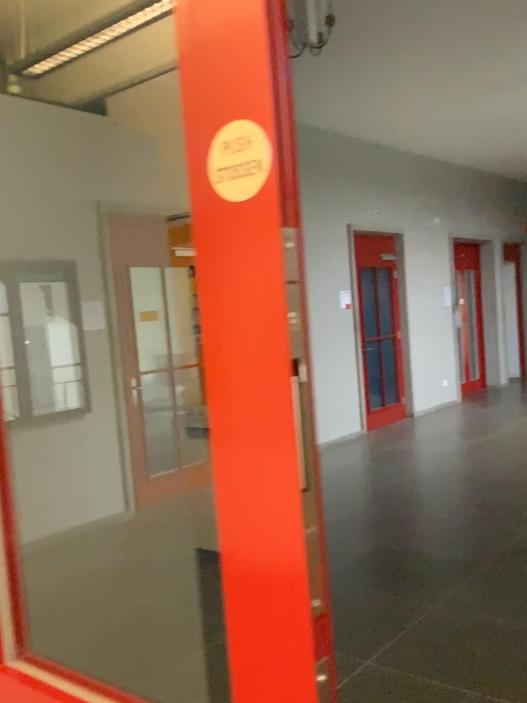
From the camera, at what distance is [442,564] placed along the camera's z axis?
4041mm

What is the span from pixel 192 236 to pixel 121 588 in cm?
99

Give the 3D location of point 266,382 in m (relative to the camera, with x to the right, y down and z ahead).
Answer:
(0.00, 0.02, 0.55)

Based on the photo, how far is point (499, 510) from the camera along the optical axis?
5.00 metres

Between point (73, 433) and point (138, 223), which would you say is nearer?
point (73, 433)

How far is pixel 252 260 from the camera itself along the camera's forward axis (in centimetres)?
55

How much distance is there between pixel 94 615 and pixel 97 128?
0.93 meters

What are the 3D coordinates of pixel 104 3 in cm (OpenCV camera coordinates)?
(-87, -191, 395)

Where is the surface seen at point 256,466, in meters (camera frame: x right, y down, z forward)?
(-0.01, 0.09, 0.57)

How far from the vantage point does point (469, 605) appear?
3.49 m

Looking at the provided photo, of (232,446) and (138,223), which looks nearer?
(232,446)

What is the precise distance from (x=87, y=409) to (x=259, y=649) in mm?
843

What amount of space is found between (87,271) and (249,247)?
0.87 meters

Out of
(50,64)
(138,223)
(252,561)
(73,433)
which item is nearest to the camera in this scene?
(252,561)

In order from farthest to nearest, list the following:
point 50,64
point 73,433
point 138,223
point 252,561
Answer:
point 50,64
point 138,223
point 73,433
point 252,561

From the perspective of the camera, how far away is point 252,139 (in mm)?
541

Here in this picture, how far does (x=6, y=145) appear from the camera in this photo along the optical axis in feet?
3.95

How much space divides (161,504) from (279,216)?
3.45 ft

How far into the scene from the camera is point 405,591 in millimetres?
3695

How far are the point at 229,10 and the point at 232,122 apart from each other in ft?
0.27

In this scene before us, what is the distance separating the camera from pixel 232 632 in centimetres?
60

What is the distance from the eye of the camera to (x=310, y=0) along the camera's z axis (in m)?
3.42
